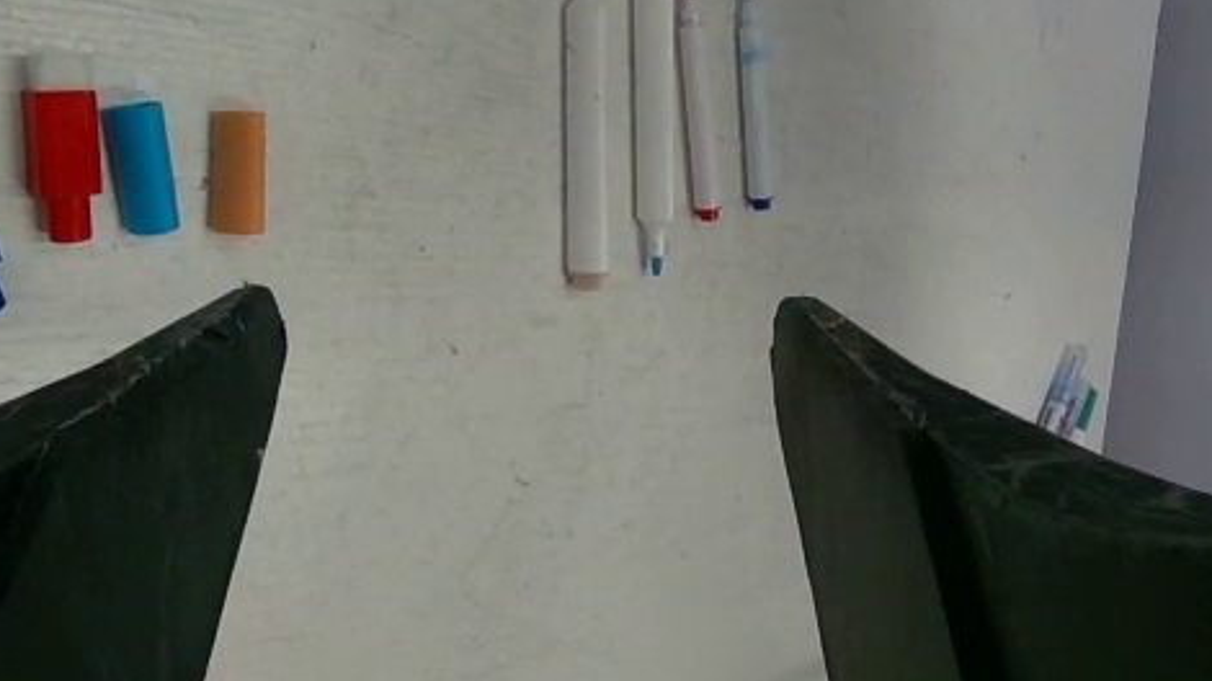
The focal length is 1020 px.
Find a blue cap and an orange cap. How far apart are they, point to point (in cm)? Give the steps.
Blue cap: at (132, 127), depth ≈ 22.9 cm
Orange cap: at (235, 130), depth ≈ 24.8 cm
Difference in the image plane ≈ 1.8 cm
Depth difference = 24.8 - 22.9 = 1.9 cm
Straight-line distance = sqrt(difference in the image plane^2 + depth difference^2) = sqrt(1.8^2 + 1.9^2) = 2.6 cm
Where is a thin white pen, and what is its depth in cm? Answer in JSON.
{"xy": [586, 14], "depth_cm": 32.1}
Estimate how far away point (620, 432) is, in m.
0.36
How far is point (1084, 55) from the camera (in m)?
0.61
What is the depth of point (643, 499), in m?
0.38
